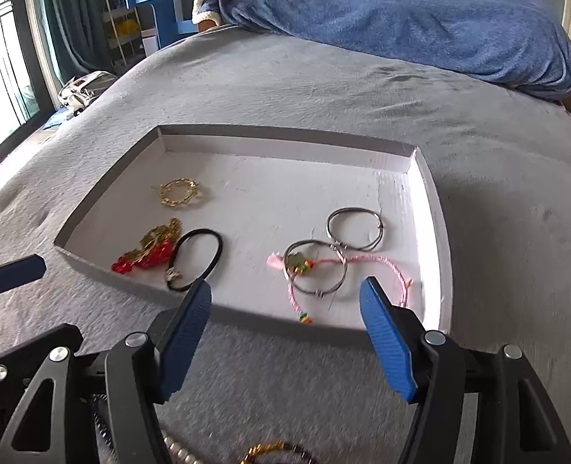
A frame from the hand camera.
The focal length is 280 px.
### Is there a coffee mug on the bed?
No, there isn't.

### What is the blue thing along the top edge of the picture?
It's a bunched-up piece of blue fabric, like a blanket.

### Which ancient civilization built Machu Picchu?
Machu Picchu was built by the Inca.

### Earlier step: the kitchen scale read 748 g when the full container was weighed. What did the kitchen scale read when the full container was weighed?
748 g

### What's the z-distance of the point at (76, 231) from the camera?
around 7.8 in

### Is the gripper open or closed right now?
It's open.

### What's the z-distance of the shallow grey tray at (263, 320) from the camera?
around 5.8 in

